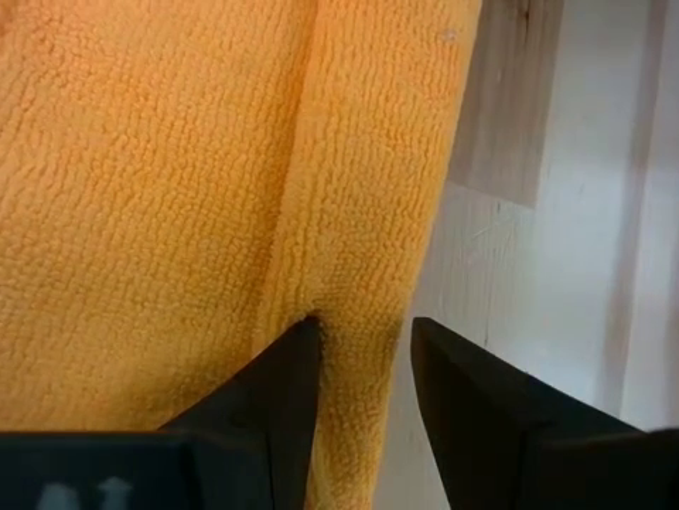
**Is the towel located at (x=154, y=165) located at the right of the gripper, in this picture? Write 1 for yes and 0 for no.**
0

